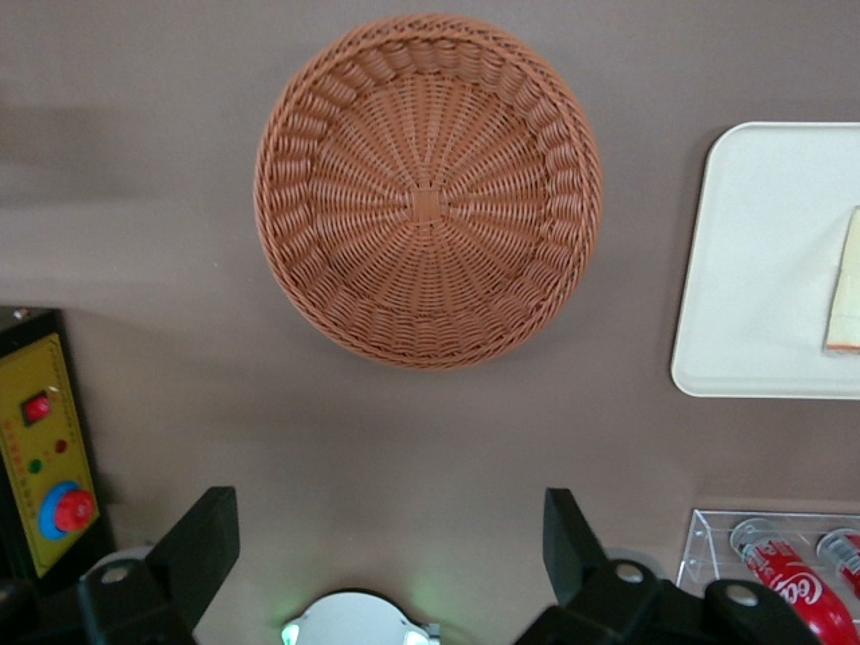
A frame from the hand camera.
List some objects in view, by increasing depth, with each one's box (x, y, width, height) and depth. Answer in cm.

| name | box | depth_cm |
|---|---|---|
| brown wicker basket | [255, 15, 347, 353] | 47.8 |
| white tray | [672, 122, 188, 277] | 47.9 |
| yellow black control box | [0, 306, 113, 287] | 53.6 |
| red soda can | [730, 519, 130, 126] | 56.6 |

